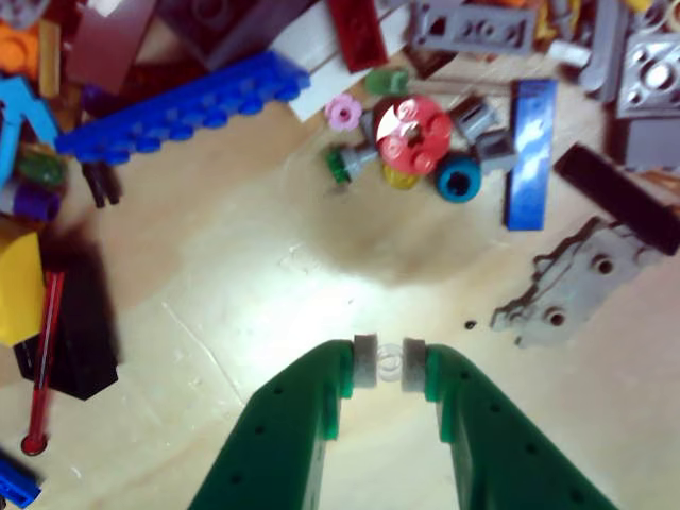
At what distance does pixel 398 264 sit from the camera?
16.1 cm

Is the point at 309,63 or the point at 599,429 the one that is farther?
the point at 599,429

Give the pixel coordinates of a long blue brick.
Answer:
(182,106)

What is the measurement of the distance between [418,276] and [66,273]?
0.490ft

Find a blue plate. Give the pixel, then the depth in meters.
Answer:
[530,154], 0.142 meters

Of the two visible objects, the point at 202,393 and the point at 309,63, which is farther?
the point at 202,393

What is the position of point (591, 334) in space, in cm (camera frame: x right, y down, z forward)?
(11.2, 3.3, 16.3)

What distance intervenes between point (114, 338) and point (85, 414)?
0.177 feet

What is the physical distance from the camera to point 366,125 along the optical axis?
0.14 metres

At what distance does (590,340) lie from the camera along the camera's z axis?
0.17 meters

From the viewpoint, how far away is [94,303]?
0.551 ft

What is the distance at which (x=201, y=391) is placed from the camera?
18.9 centimetres

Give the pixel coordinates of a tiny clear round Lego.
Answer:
[390,358]

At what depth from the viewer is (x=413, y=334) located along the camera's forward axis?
170mm

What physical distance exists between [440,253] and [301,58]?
9.2 centimetres

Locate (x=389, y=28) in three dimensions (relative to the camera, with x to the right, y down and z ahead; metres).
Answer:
(0.017, -0.078, 0.125)

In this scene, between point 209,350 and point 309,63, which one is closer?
point 309,63

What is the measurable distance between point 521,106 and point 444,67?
32 mm

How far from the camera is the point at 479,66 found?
0.445 ft

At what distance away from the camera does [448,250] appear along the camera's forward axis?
0.516 feet
